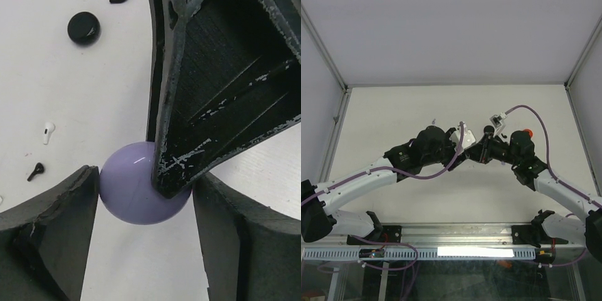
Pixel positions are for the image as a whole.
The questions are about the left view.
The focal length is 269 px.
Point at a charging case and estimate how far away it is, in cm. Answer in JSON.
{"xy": [133, 194], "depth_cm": 13.2}
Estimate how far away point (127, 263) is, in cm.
33.6
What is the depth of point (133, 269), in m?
0.33
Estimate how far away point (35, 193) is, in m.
0.38
